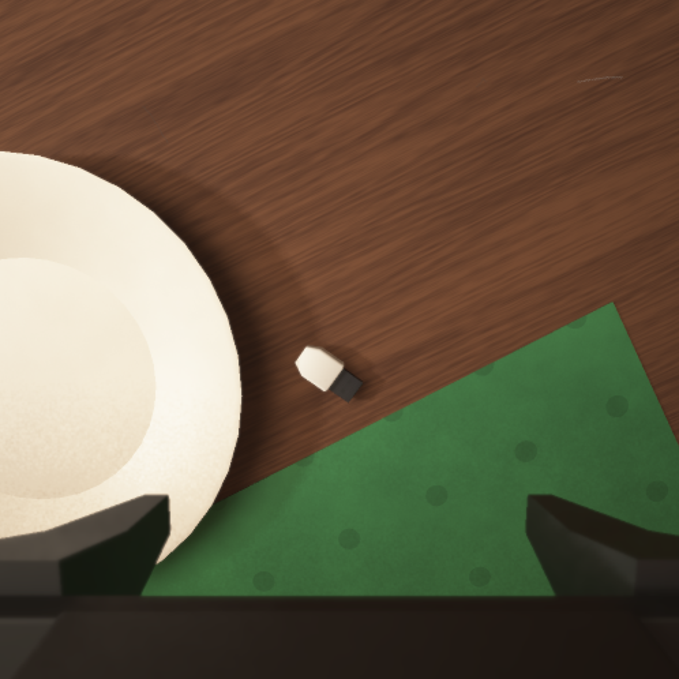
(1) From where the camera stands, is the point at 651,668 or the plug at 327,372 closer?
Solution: point at 651,668
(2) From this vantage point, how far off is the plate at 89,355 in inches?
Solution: 10.1
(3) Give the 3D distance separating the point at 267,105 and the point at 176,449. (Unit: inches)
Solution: 6.4
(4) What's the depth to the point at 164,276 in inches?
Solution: 9.4
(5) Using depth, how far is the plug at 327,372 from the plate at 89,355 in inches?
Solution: 4.4
